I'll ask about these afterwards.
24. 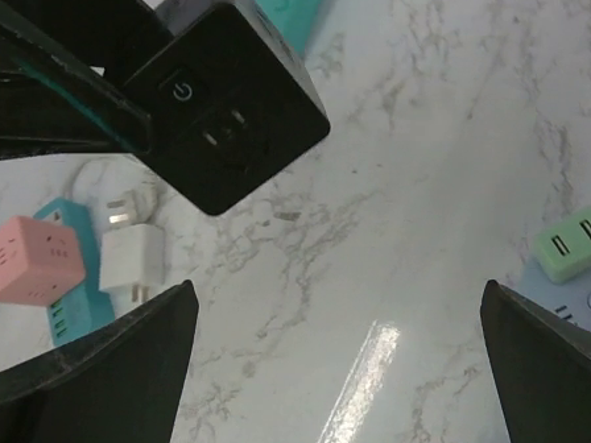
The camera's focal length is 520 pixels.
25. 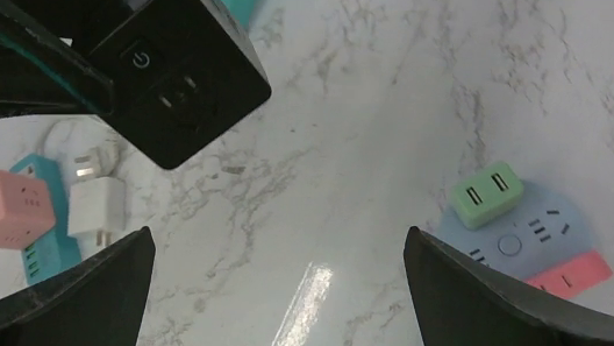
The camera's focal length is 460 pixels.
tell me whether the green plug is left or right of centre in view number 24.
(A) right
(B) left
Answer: A
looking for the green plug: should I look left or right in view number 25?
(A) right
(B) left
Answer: A
